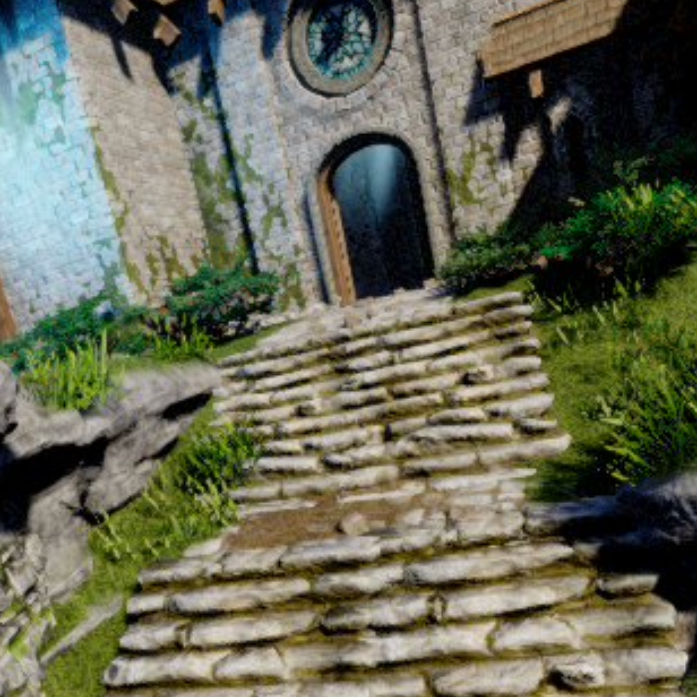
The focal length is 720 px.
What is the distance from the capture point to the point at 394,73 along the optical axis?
45.0 ft

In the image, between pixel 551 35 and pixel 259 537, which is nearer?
pixel 259 537

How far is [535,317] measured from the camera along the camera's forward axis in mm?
10258

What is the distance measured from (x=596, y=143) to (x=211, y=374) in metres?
7.19

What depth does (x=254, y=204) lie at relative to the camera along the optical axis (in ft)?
48.1

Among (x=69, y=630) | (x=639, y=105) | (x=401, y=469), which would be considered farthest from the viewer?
(x=639, y=105)

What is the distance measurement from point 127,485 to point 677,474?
5.92 meters

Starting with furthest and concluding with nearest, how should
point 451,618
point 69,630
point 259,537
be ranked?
1. point 259,537
2. point 69,630
3. point 451,618

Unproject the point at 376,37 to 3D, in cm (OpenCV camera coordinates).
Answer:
(39, -512, 1392)

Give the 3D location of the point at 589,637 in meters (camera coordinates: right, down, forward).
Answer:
(1.86, 2.25, 5.44)

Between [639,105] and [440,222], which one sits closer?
[639,105]

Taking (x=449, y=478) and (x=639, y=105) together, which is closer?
(x=449, y=478)

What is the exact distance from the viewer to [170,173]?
572 inches

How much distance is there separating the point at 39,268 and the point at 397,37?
7.28 metres

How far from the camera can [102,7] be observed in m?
13.6

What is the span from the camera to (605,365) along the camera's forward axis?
353 inches

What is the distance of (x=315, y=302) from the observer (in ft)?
47.6

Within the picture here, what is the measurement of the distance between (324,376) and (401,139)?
5384 millimetres

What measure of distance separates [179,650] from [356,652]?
1826 millimetres

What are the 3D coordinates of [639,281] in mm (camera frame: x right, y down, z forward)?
(3658, -717, 9957)

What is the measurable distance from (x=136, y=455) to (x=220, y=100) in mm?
8618

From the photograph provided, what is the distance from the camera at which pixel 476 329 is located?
1011 cm

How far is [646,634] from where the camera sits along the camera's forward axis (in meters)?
5.39
